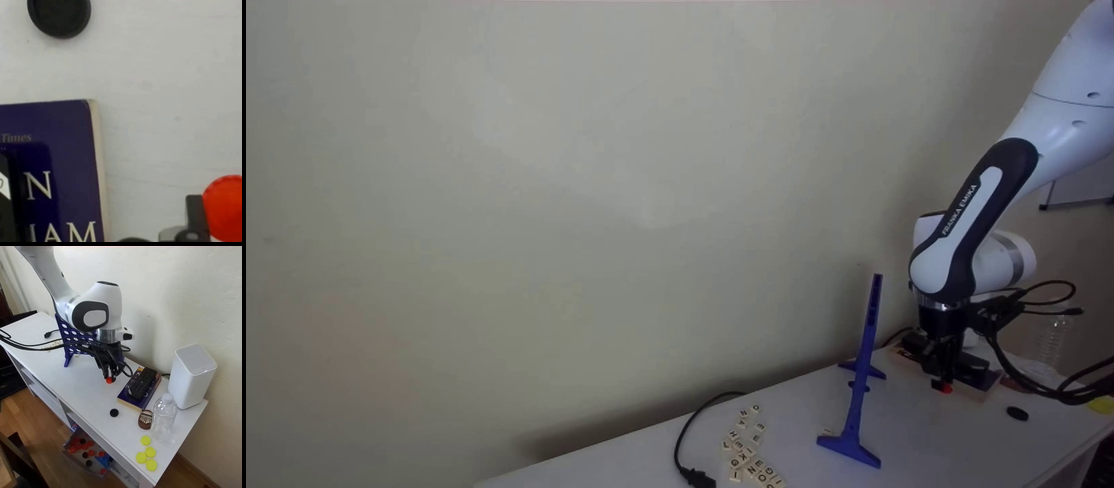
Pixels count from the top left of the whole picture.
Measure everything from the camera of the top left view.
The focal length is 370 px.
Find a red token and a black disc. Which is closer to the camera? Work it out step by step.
Red token: pixel (233, 204), depth ≈ 15.7 cm
Black disc: pixel (59, 12), depth ≈ 19.3 cm
Comparison: 15.7 < 19.3
Answer: red token
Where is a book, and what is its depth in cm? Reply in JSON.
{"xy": [67, 207], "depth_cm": 18.3}
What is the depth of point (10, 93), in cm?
20.5
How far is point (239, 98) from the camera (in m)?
0.20
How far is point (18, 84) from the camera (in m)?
0.20
